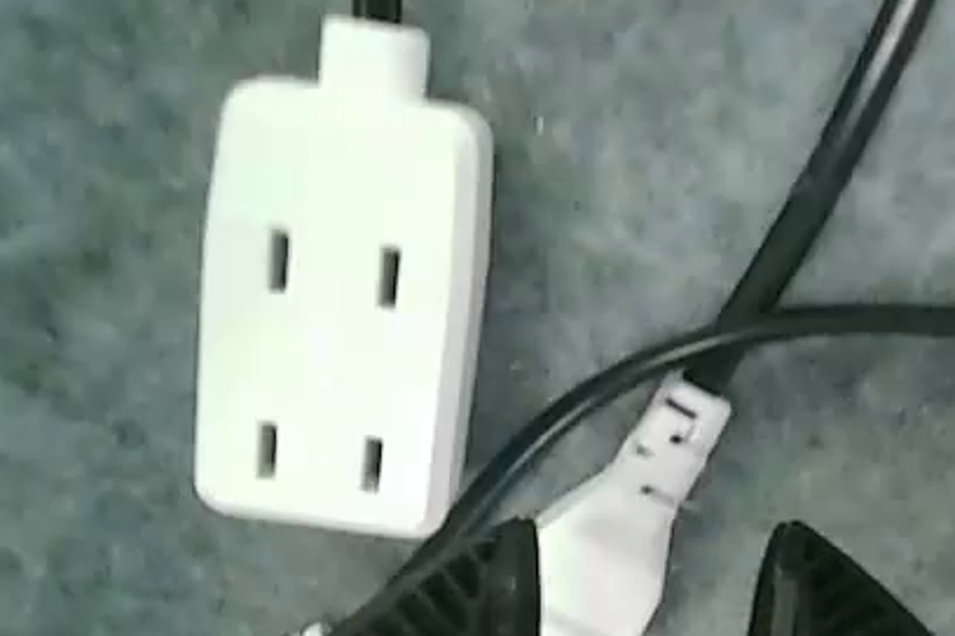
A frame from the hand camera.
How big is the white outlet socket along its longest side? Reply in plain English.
I make the white outlet socket about 57 millimeters.
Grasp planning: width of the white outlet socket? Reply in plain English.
roughly 31 millimeters
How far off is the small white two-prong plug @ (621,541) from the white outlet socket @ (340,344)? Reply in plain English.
It comes to 43 millimeters.
